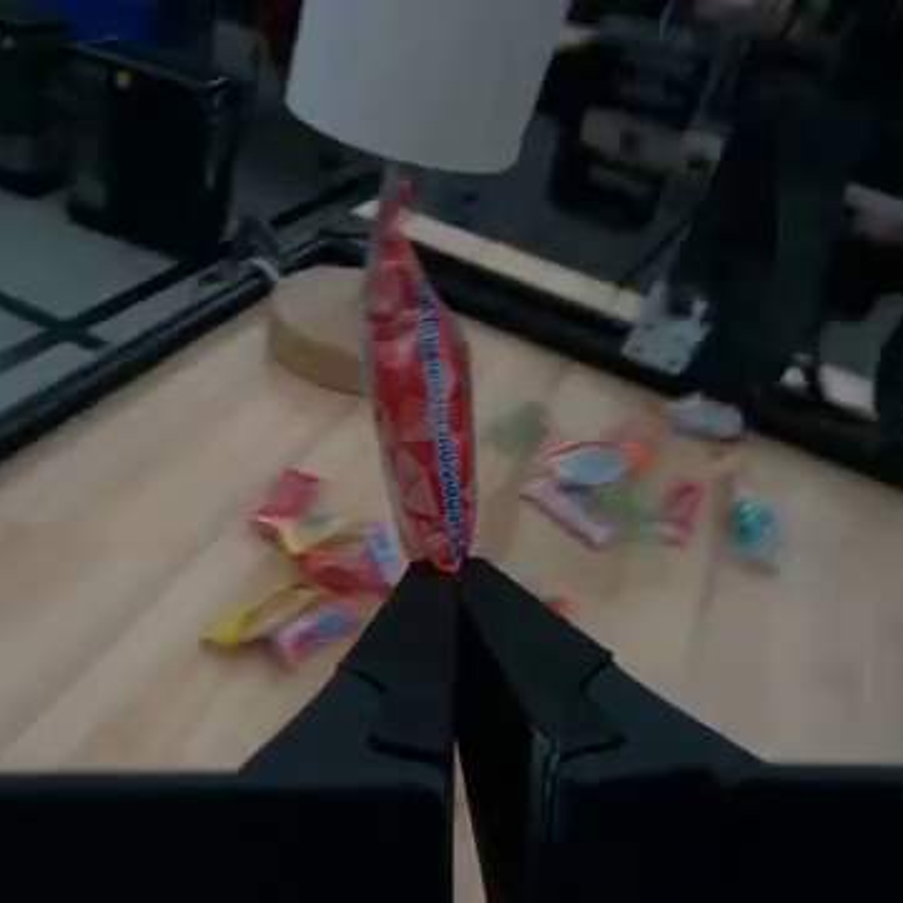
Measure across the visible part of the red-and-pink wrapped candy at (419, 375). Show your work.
Actual size ≈ 1.3 cm
Endpoints: (369, 379), (469, 373)
Apparent size = √((469 - 369)² + (379 - 373)²) = 100 px
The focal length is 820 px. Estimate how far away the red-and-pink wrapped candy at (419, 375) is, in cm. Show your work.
Depth = focal length · actual size / apparent size = 820 · 1.3 / 100 = 10.7 cm
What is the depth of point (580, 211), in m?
0.240
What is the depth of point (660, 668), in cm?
43.3
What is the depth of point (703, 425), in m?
0.630
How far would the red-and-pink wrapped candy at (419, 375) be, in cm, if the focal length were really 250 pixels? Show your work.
Depth = focal length · actual size / apparent size = 250 · 1.3 / 100 = 3.2 cm
